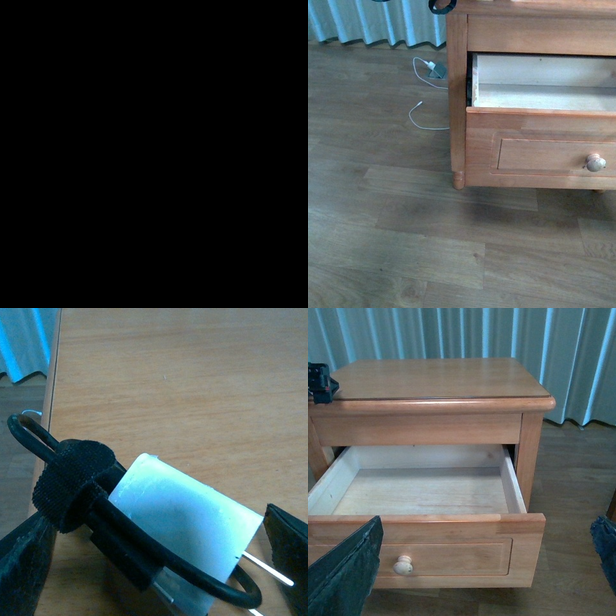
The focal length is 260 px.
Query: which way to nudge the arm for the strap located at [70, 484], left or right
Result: left
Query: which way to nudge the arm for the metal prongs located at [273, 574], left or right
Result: right
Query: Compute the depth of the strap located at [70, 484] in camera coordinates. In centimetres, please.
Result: 6.8 cm
